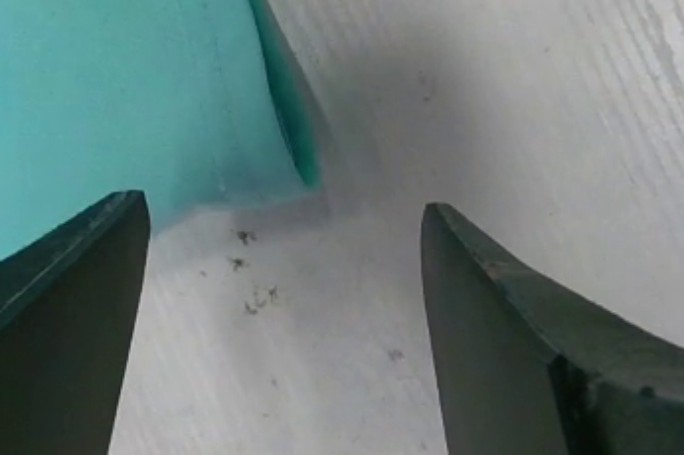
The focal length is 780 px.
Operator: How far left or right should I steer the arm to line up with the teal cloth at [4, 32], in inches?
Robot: The side offset from the fingertips to the teal cloth at [4, 32] works out to 2.9 in left.
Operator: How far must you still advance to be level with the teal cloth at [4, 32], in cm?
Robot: In the gripper's forward direction, the gap from the tips to the teal cloth at [4, 32] measures 6.2 cm.
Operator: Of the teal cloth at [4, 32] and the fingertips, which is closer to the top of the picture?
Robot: The teal cloth at [4, 32] is nearer the top of the picture than the fingertips.
